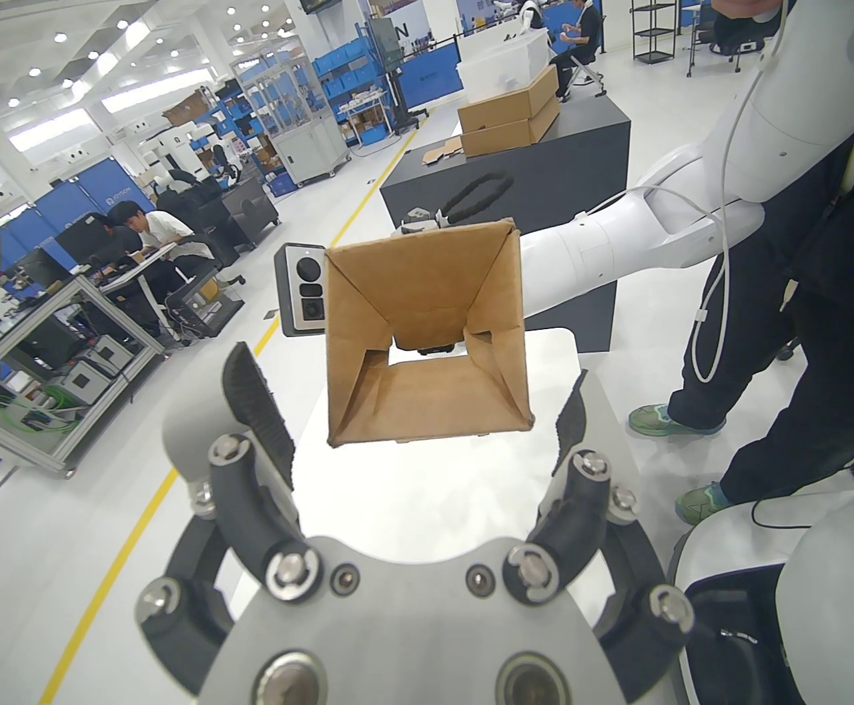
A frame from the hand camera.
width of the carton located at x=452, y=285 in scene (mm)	76
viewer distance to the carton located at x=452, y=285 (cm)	13.7
